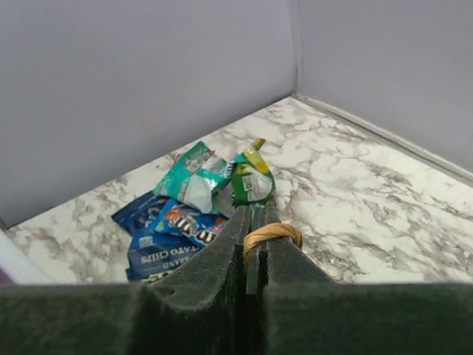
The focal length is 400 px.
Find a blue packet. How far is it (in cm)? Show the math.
Position in the image: (136, 213)
Edges: (121, 226), (161, 196)
Size in the image = √((161 − 121)² + (226 − 196)²) = 50 px
Real size ≈ 8.6 cm
Distance from the camera = focal length × real size ÷ size in the image = 400 × 8.6 ÷ 50 = 68.8 cm
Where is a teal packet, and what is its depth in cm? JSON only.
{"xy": [200, 173], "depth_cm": 68.7}
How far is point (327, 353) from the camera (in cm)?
3.1
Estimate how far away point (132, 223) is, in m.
0.697
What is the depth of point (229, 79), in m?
0.940
